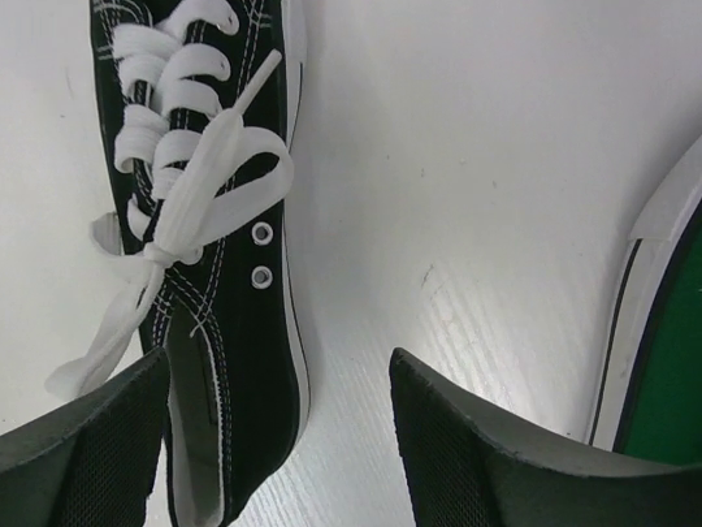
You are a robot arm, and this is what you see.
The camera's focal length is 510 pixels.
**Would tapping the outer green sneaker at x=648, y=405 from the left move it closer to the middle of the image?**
no

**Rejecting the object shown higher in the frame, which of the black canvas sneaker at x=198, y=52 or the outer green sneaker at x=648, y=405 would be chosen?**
the outer green sneaker

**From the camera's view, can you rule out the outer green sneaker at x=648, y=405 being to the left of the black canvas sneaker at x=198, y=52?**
yes

